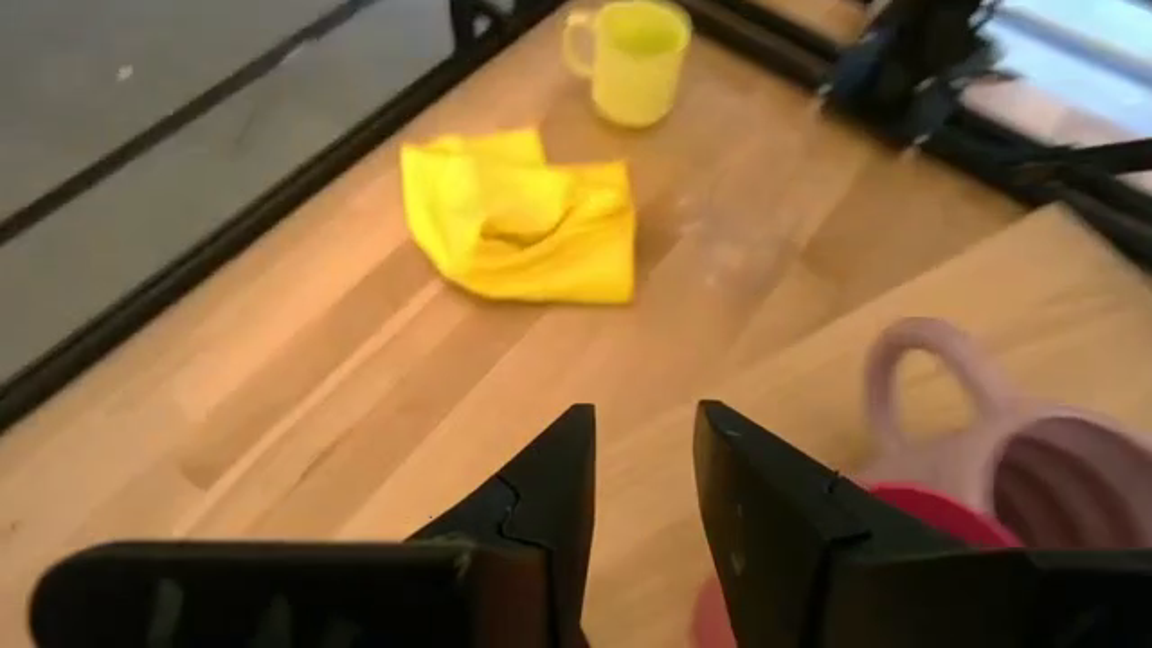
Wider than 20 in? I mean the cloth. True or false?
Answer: false
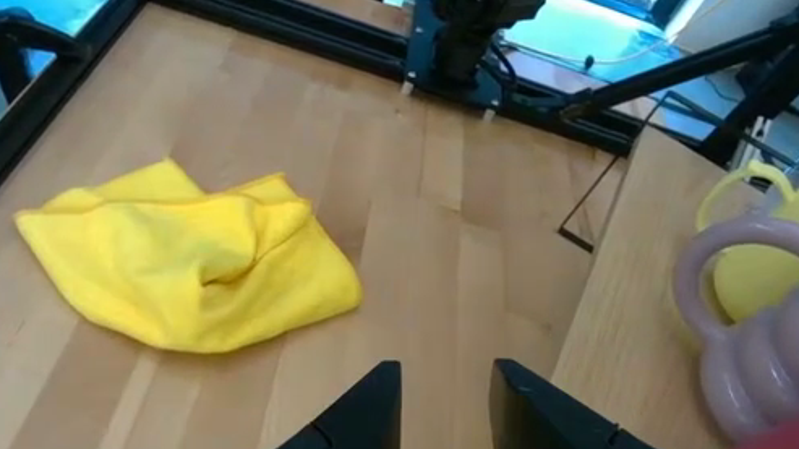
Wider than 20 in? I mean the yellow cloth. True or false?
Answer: false
